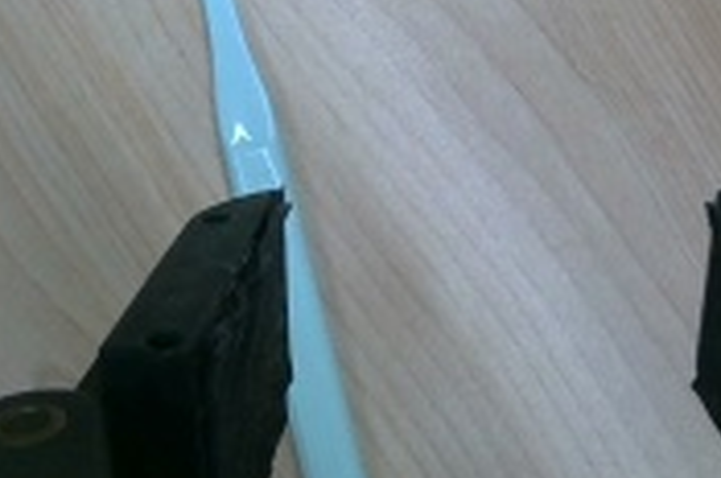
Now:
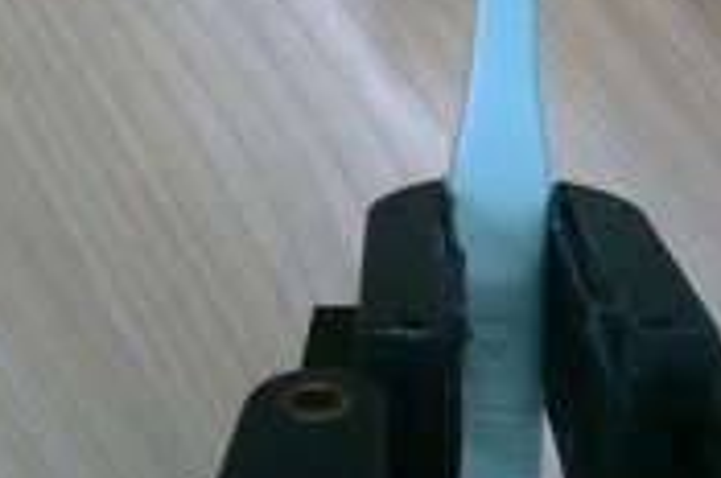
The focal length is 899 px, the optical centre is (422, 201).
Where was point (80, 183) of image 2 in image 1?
out of view
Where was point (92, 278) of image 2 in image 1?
out of view
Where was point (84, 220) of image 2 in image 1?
out of view
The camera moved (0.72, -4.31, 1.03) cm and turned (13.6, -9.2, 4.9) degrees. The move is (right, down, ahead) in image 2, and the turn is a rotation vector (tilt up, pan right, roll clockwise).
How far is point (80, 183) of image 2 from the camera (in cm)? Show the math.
In image 1: out of view, so can't triangulate
Depth by eye ≈ 20.4 cm
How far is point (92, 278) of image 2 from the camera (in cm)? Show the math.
In image 1: out of view, so can't triangulate
Depth by eye ≈ 19.8 cm
